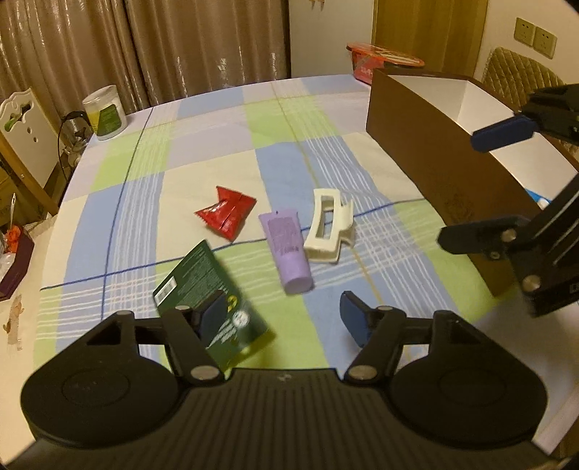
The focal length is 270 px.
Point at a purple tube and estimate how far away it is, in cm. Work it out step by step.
Position in the image: (280, 226)
Endpoints: (273, 255), (302, 248)
Size in the image = sqrt((302 - 273)^2 + (255 - 248)^2) = 30 px
Actual size ≈ 2.9 cm
Depth = focal length * actual size / size in the image = 270 * 2.9 / 30 = 26.1 cm
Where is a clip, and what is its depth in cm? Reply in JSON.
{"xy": [320, 248], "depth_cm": 25.3}
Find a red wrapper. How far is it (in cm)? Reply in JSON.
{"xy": [224, 216], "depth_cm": 29.0}
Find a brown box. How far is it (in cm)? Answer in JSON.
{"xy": [467, 185], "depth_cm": 24.0}
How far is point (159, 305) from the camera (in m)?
0.241
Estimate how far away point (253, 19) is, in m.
1.064
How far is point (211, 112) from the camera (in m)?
0.490
